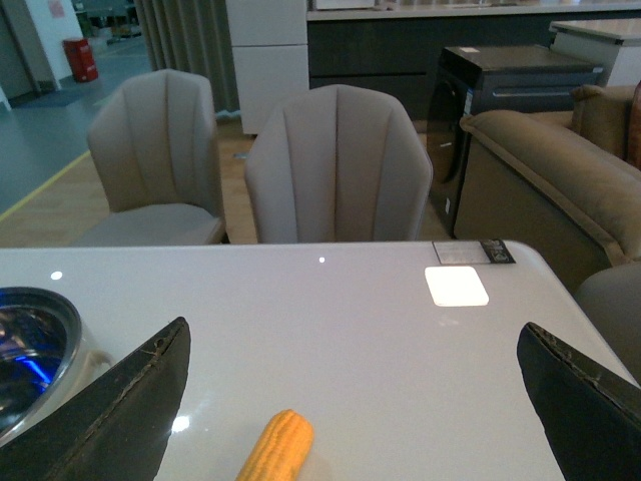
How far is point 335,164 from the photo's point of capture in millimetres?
1074

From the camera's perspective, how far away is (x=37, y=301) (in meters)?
0.44

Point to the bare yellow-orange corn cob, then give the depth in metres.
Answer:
(275, 445), 0.373 metres

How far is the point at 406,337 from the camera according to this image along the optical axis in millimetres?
580

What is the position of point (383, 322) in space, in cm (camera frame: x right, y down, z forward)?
(9.5, 11.7, 60.7)

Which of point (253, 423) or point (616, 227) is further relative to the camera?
point (616, 227)

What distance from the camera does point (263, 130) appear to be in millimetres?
1036

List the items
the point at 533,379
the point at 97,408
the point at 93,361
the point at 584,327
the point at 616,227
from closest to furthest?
the point at 97,408
the point at 533,379
the point at 93,361
the point at 584,327
the point at 616,227

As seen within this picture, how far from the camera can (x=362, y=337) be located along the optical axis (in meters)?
0.58

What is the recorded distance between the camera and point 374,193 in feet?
3.50

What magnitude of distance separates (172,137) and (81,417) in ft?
4.81

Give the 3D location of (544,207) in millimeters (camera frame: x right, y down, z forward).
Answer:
(685, -114, 1214)

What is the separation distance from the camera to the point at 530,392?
0.10 m

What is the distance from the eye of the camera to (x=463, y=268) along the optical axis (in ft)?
2.36

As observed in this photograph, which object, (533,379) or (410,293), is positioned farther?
(410,293)

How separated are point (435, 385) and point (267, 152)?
729mm

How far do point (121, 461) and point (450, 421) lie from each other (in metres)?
0.46
